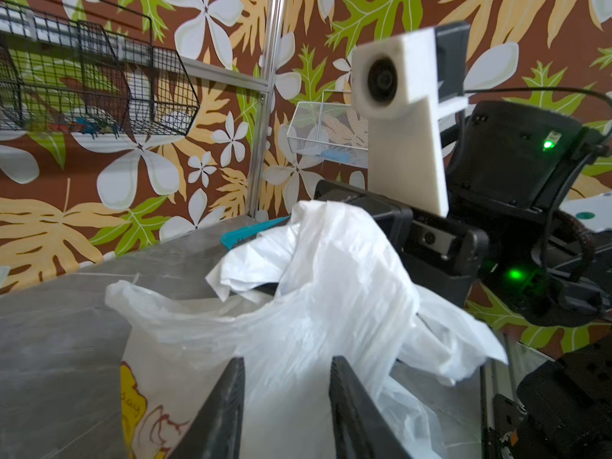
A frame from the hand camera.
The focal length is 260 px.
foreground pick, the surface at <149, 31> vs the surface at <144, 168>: The surface at <149, 31>.
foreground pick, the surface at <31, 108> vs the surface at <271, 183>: The surface at <31, 108>.
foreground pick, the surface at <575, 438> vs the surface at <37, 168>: The surface at <575, 438>.
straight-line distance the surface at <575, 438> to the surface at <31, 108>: 81 cm.
